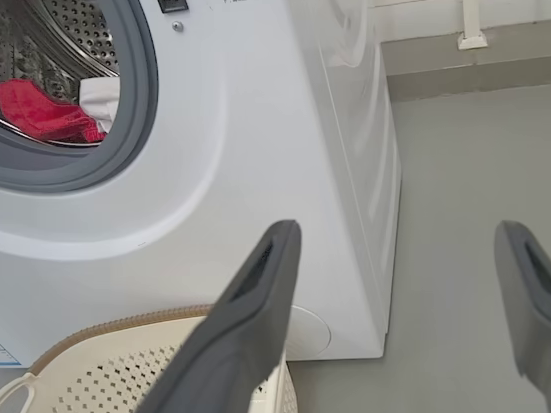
How far is the spot at [94, 250] from where the picture was taken? [inches] Round it. -> 23 in
Distance of the spot at [94, 250] relative to the spot at [498, 170]? [inches] Round it. -> 25 in
Next: depth of the spot at [505, 48] minus depth of the spot at [263, 102]. [inches] Round it. -> 24 in
Tell me if the spot at [417, 107] is nearer to the camera than 80 in. -> yes
Of the spot at [498, 170] and the spot at [369, 276], which sits deeper in the scene? -> the spot at [498, 170]
Give me the range from the camera to the spot at [370, 58]. [inches] Round it. -> 25 in
